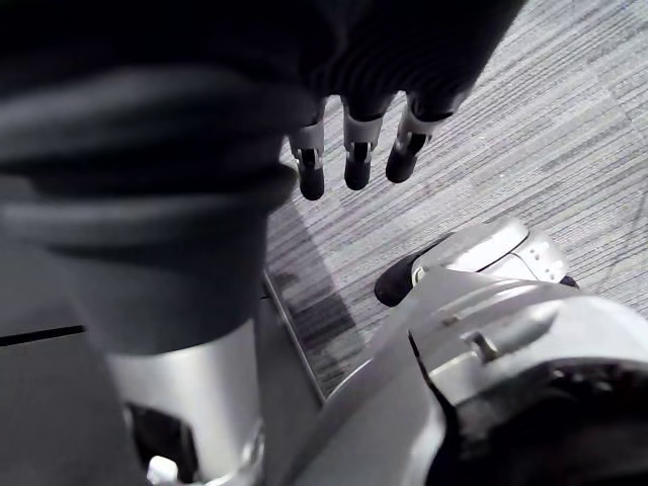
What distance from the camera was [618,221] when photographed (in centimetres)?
53.4

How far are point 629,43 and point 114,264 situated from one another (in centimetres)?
83.7

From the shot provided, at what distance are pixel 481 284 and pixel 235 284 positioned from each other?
189 millimetres

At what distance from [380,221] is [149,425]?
60.5 centimetres

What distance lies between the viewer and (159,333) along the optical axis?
0.218 ft

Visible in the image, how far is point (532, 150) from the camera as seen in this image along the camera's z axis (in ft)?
1.854

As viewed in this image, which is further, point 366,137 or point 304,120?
point 366,137

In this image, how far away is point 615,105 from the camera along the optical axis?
0.530 m

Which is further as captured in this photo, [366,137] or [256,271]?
[366,137]

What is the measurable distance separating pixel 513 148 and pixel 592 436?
621mm

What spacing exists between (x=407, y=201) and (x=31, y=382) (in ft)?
1.971

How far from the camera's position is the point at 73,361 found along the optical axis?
0.637 feet

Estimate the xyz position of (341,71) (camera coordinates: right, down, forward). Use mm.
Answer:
(6, -42, 70)

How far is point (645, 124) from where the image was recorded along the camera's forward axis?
51.9 centimetres

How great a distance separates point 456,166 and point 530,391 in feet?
1.914

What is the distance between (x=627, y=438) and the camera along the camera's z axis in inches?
3.16

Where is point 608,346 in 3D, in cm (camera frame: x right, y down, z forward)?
(9.4, 2.9, 9.8)

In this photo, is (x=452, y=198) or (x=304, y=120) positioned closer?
(x=304, y=120)

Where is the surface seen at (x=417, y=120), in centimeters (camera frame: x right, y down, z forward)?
(3.9, -5.2, 11.8)

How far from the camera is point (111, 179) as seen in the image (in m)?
0.051

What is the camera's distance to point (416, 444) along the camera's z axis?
10.3 centimetres

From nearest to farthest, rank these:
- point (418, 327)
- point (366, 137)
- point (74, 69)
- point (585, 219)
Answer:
point (74, 69)
point (366, 137)
point (418, 327)
point (585, 219)

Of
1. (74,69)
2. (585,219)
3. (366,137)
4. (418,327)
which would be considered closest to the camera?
(74,69)
